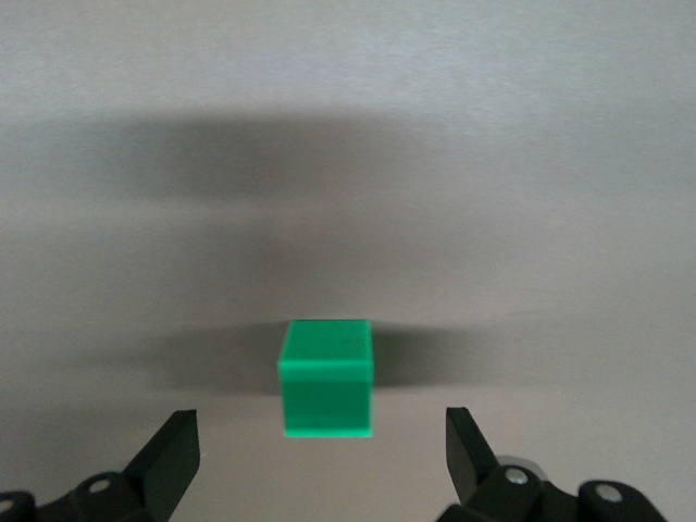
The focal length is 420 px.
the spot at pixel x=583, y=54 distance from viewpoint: 14.8 cm.
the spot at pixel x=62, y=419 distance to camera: 20.4 cm.
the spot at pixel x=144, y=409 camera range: 20.2 cm.
